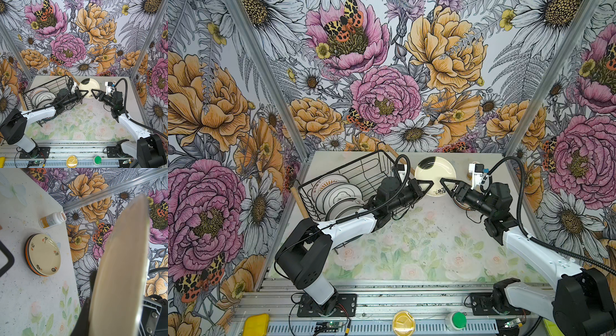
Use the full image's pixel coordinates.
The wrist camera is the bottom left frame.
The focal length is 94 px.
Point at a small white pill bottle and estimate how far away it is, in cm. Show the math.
Pixel: (52, 220)
Edge pixels: (39, 225), (65, 215)
Size in pixels = sqrt((65 - 39)^2 + (225 - 215)^2) = 28 px
Actual size ≈ 11.6 cm
Depth = focal length * actual size / size in pixels = 94 * 11.6 / 28 = 38.9 cm
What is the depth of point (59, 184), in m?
0.508
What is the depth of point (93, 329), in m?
0.061
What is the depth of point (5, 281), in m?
0.242
